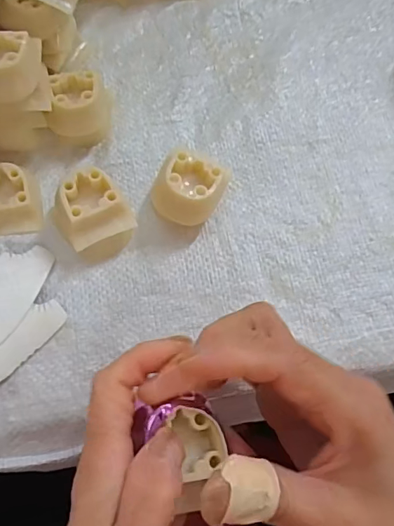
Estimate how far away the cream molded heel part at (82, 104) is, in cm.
28.7
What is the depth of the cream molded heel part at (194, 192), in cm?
26.9
